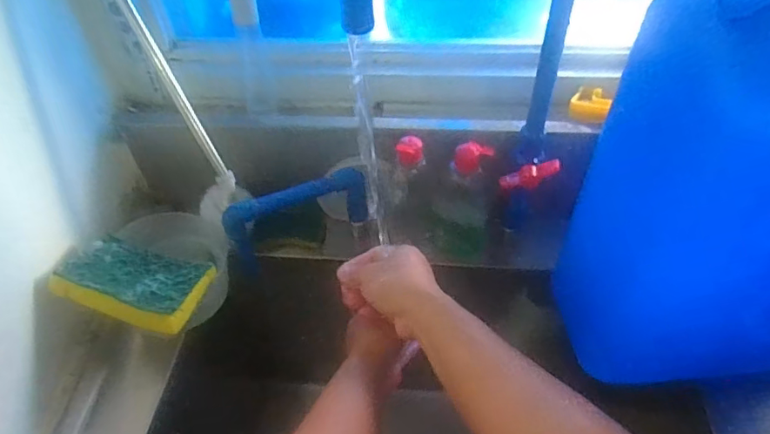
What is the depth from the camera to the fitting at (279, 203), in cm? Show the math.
Edges: (229, 241), (366, 190)
Actual span across the line of sight ~ 18.5 cm
Span in the image = sqrt((366 - 229)**2 + (241 - 190)**2) = 146 px
Focal length ~ 520 px
Depth = focal length * actual span / span in the image = 520 * 18.5 / 146 = 65.9 cm
